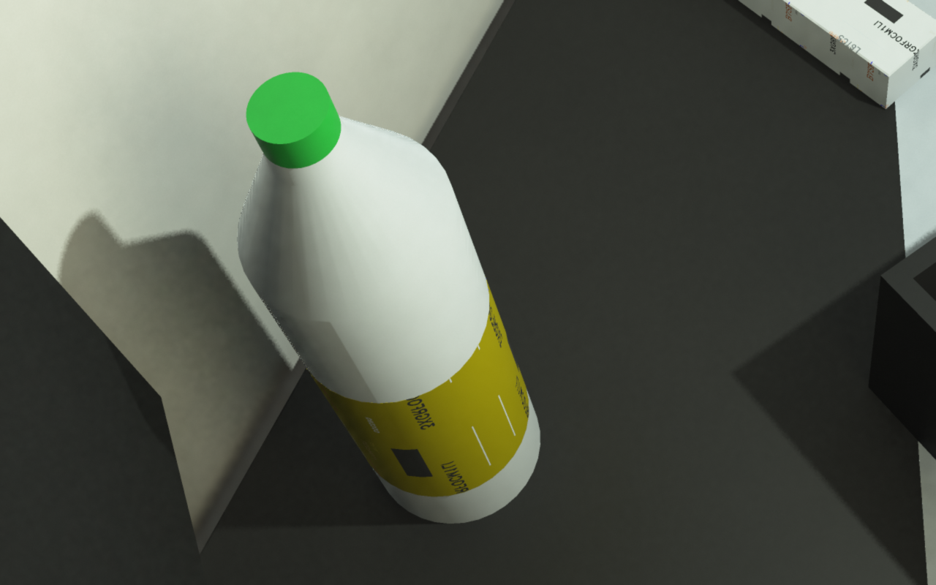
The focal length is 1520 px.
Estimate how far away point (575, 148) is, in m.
0.869
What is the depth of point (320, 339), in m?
0.593
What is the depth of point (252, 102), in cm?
53.1
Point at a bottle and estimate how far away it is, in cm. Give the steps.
Position in the image: (385, 303)
Edges: (296, 352), (470, 237)
Apparent size = √((470 - 296)² + (352 - 237)²) = 209 px
Actual size ≈ 8.5 cm
Depth = focal length × actual size / apparent size = 1520 × 8.5 / 209 = 61.8 cm
